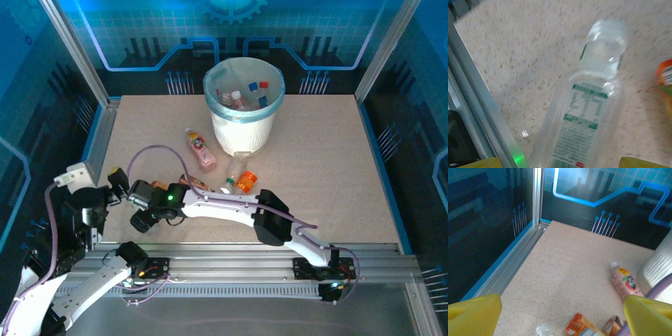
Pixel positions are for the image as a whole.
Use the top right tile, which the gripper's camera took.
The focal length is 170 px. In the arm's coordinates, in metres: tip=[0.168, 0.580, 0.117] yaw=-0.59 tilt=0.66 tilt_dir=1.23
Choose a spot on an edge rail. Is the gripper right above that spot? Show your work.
Edge rail: at (476, 102)
Where the gripper would land: (567, 157)
Error right in the image ≈ -0.137 m
Error up in the image ≈ 0.060 m
Image right, in the arm's axes = (cos(yaw), sin(yaw)) = (cos(-0.59), sin(-0.59)) = (0.831, -0.556)
Image up, in the arm's axes = (-sin(yaw), cos(yaw)) = (0.556, 0.831)
Move = error right × image right + error up × image up = -0.137 × (0.831, -0.556) + 0.060 × (0.556, 0.831) = (-0.080, 0.126) m
Target = tip + move = (0.168, 0.580) + (-0.080, 0.126) = (0.088, 0.706) m
Length of the move = √((-0.080)² + 0.126²) = 0.149 m
Lined up (within 0.02 m)? 0.149 ≥ 0.02, so no
